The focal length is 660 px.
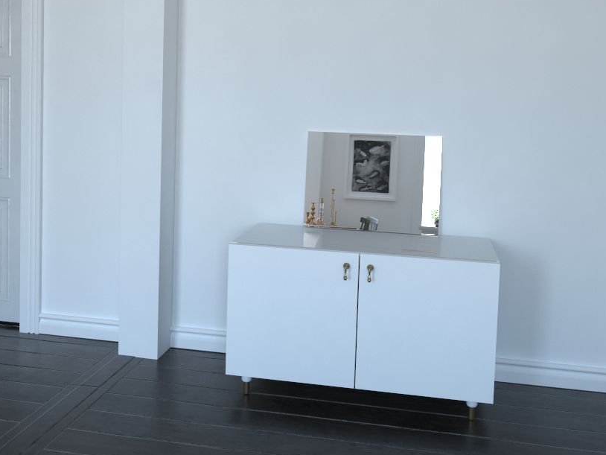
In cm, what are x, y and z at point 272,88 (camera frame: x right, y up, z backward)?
(-16, 74, -344)

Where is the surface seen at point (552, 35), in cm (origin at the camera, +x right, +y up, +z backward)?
(123, 94, -313)

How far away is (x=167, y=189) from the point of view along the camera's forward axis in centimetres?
354

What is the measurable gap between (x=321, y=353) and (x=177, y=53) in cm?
175

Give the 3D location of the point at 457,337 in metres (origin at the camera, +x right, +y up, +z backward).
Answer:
(0.67, -0.47, -2.92)

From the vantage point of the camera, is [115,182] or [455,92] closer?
[455,92]

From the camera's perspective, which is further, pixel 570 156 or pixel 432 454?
pixel 570 156

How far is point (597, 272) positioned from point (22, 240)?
3.13 metres

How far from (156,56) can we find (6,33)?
1091mm

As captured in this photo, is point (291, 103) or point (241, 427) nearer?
point (241, 427)

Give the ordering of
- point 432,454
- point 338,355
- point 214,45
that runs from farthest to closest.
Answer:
point 214,45, point 338,355, point 432,454

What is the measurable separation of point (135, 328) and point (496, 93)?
7.38 feet

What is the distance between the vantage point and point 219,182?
11.8ft

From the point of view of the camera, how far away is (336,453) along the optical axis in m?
2.75

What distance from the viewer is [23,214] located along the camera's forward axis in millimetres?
3809

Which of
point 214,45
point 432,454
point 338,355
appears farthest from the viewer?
point 214,45

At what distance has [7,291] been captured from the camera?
13.1 feet

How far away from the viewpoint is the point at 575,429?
3003mm

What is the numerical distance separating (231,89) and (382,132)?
845mm

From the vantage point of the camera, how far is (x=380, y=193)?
339cm

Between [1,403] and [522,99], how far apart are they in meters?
2.83

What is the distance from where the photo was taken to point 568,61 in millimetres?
3138

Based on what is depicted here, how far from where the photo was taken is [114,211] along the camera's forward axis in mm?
3732
